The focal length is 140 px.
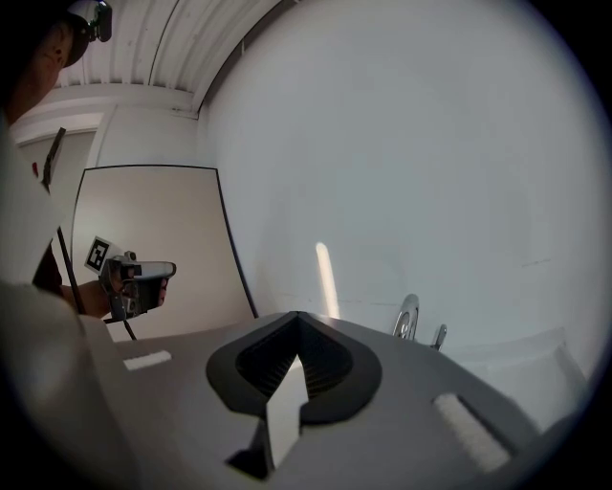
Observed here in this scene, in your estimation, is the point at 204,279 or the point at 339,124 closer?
the point at 339,124

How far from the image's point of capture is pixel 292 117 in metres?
0.452

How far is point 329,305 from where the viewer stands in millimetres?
475

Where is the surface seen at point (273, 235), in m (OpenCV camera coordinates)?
(-0.124, -0.024, 0.611)

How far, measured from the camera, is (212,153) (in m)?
0.974

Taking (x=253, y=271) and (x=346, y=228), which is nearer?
(x=346, y=228)

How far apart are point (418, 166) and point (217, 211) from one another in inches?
39.36

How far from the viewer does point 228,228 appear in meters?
0.864

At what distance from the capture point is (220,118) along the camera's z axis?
0.866 metres

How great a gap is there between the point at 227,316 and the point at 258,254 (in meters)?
0.400

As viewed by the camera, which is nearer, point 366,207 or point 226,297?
point 366,207

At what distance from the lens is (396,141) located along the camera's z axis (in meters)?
0.272

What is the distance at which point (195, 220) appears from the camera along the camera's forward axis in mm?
731

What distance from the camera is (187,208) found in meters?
0.714

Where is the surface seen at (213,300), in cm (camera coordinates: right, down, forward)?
(-47.3, 32.0, 67.5)

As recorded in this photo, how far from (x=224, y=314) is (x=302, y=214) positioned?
0.678 metres

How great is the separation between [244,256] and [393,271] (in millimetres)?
741
